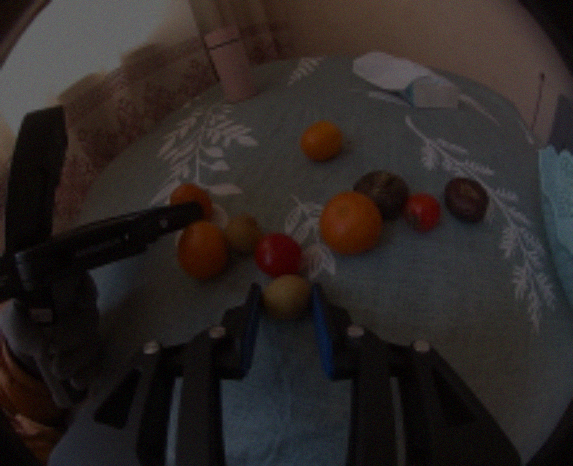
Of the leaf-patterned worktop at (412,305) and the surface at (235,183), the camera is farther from the surface at (235,183).
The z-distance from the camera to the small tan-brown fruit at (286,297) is 11.1 centimeters.
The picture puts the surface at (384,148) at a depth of 19.7 centimeters.
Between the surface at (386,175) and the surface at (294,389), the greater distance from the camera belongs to the surface at (386,175).
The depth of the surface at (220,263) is 14.1 centimeters.
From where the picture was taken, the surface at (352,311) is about 11.8 centimeters away.
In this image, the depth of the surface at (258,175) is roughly 20.9 centimeters.
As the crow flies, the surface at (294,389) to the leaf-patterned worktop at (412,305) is 8.2 centimeters.
